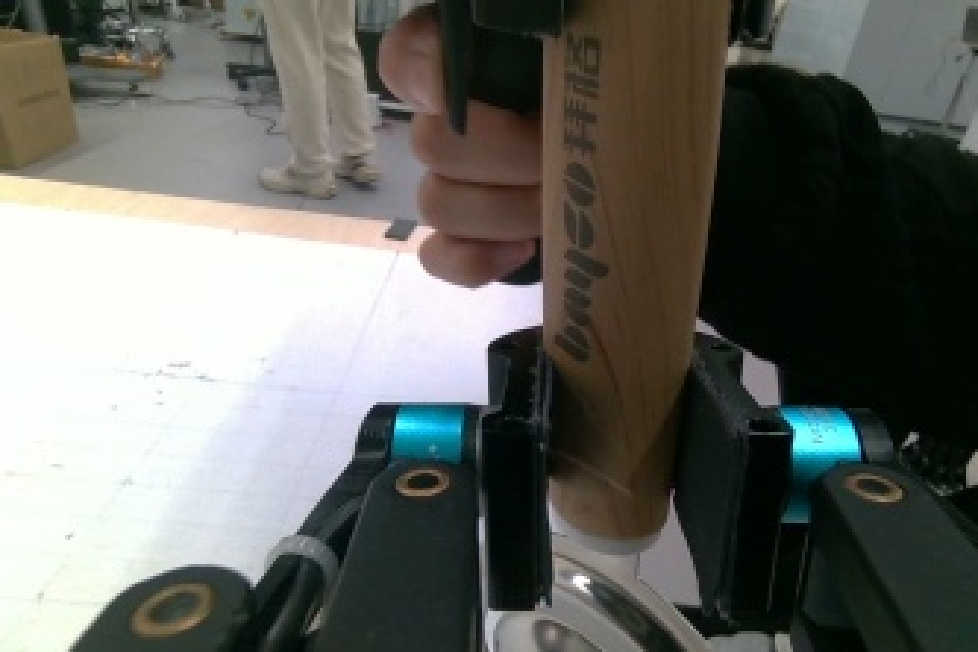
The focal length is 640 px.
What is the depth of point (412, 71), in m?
0.14
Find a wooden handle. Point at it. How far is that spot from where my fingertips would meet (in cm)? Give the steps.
Where the fingertips would meet: pixel (601, 394), depth ≈ 11.4 cm
Wooden handle: pixel (635, 57), depth ≈ 7.2 cm
Forward = object depth − fingertip depth = 7.2 − 11.4 = -4.2 cm
Right of the fingertips ≈ 0.1 cm
Down from the fingertips ≈ -4.1 cm
Distance = √(forward² + right² + down²) = √((-4.2)² + 0.1² + (-4.1)²) = 5.9 cm
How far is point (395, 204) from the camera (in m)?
2.28
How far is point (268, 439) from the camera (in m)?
0.31
